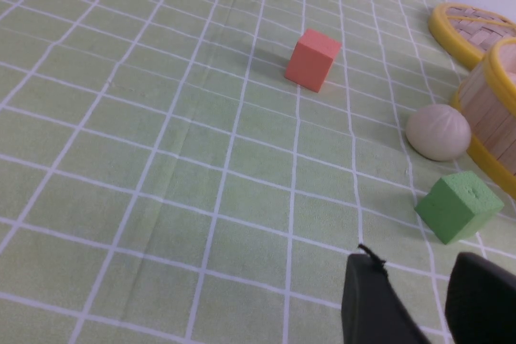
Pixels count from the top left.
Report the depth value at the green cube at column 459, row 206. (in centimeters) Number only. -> 29.8
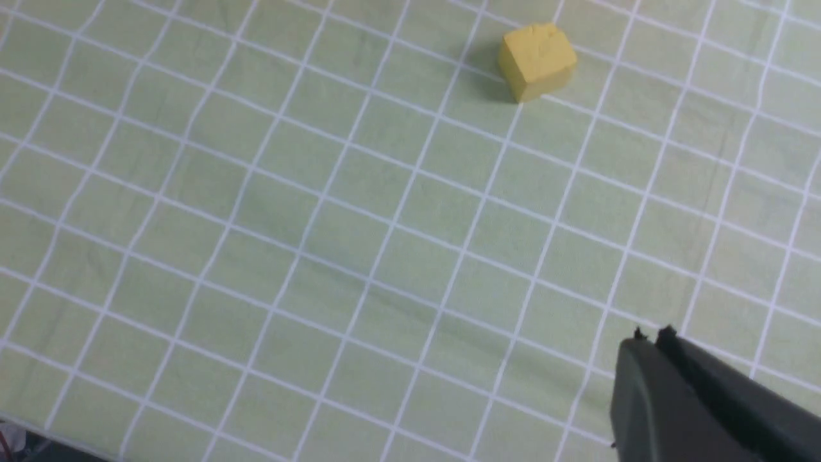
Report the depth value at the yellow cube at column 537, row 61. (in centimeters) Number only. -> 35.8
